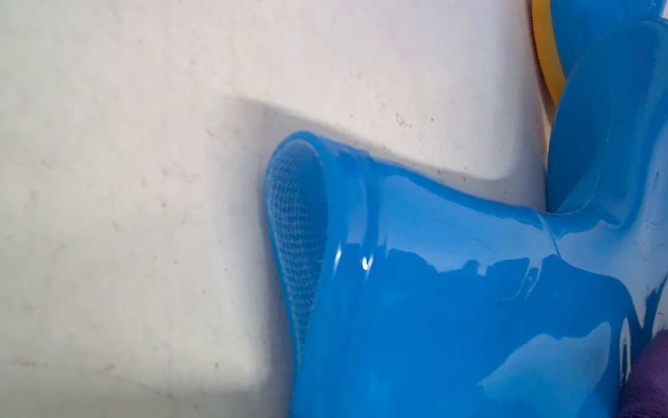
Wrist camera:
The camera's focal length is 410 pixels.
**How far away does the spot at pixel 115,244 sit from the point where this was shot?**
0.070 m.

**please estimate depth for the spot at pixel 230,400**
0.087 m.

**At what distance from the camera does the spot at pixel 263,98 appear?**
0.103 m.

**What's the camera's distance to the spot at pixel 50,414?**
0.059 m.

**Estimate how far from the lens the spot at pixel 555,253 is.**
0.171 m.

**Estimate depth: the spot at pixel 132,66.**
0.076 m.

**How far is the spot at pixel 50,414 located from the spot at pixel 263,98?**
0.078 m.

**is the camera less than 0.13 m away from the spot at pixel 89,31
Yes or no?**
Yes.

